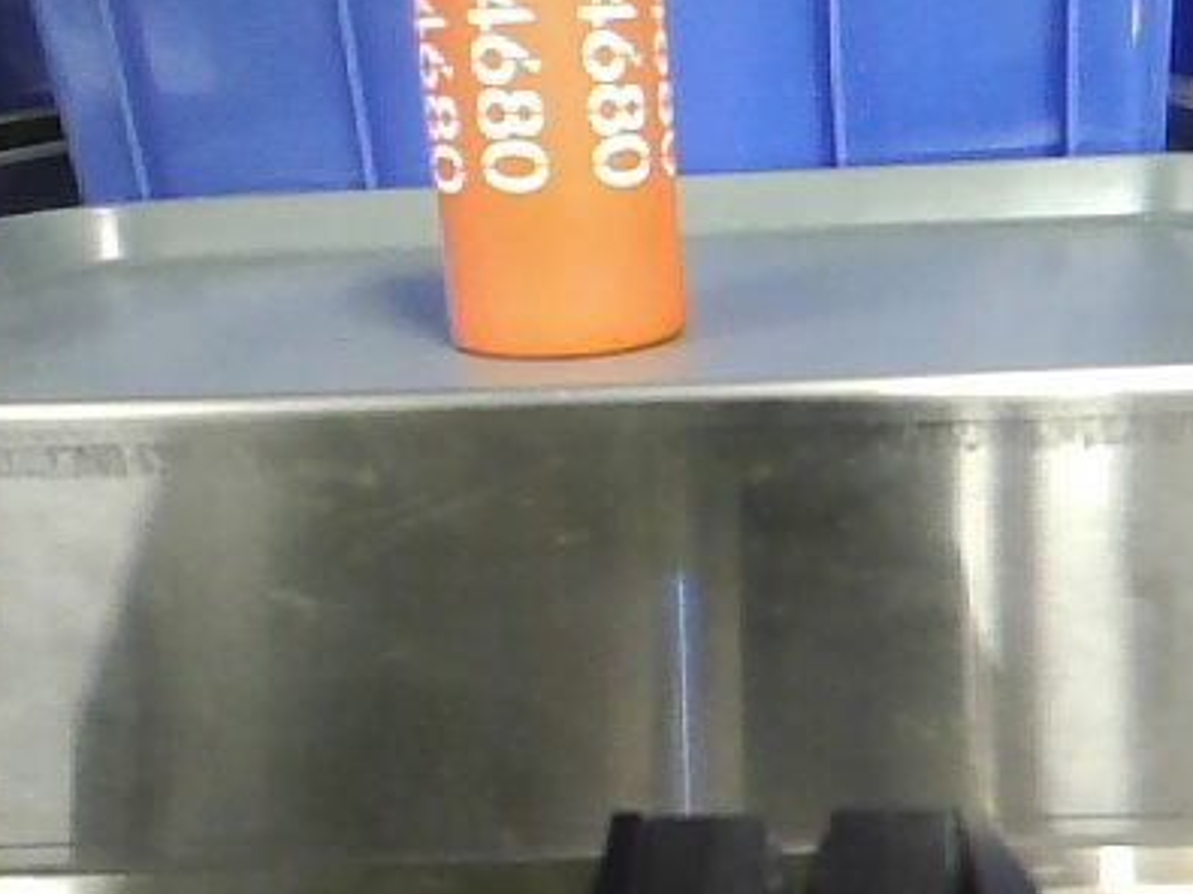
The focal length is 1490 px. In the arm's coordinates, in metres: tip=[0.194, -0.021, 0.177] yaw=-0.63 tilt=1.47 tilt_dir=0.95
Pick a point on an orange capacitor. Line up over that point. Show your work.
Orange capacitor: pixel (563, 125)
Where the gripper would land: (782, 879)
Error right in the picture ≈ -0.038 m
Error up in the picture ≈ 0.188 m
Picture right, in the arm's axes = (cos(yaw), sin(yaw)) = (cos(-0.63), sin(-0.63)) = (0.808, -0.589)
Picture up, in the arm's axes = (-sin(yaw), cos(yaw)) = (0.589, 0.808)
Move = error right · picture right + error up · picture up = -0.038 · (0.808, -0.589) + 0.188 · (0.589, 0.808) = (0.080, 0.174) m
Target = tip + move = (0.194, -0.021) + (0.080, 0.174) = (0.274, 0.153) m
Length of the move = √(0.080² + 0.174²) = 0.192 m
Lined up before the move (within 0.02 m)? 0.192 ≥ 0.02, so no
